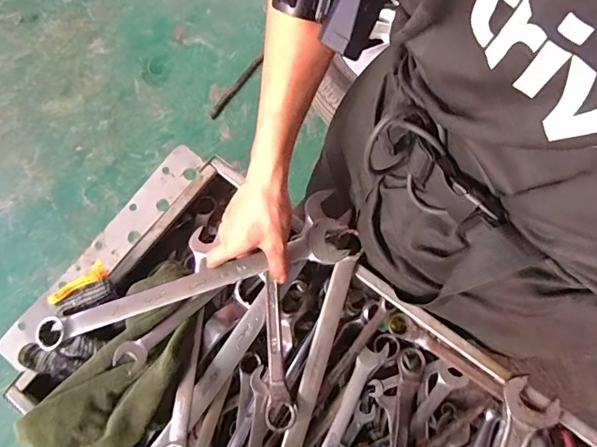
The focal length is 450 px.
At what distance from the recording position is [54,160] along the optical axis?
1428 mm

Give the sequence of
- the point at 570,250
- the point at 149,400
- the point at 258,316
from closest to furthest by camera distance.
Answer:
1. the point at 570,250
2. the point at 149,400
3. the point at 258,316

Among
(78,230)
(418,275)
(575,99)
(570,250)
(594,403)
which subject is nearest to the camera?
(575,99)

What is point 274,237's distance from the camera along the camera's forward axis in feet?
1.434

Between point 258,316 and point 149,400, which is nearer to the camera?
point 149,400

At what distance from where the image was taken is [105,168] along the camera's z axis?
1413 millimetres

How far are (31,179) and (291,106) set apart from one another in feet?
4.324

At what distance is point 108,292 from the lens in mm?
498

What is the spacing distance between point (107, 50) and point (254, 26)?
518 mm

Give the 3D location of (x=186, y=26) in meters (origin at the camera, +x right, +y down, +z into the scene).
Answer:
(-0.393, -0.692, 1.571)

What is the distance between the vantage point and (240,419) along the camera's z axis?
0.485 meters

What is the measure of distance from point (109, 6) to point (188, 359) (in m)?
1.587

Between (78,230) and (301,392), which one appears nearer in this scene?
(301,392)

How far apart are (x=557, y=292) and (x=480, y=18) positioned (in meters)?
0.207

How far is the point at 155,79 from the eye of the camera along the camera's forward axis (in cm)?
151.3

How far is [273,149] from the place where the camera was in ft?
1.331

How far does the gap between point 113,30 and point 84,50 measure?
12.2cm

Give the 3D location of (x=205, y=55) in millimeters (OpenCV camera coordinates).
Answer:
(-320, -575, 1531)

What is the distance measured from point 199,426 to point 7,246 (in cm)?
115.3

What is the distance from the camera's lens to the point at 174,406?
1.508 feet

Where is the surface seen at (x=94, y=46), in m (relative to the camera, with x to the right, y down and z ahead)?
(-0.711, -0.617, 1.561)

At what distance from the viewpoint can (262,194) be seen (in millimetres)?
424
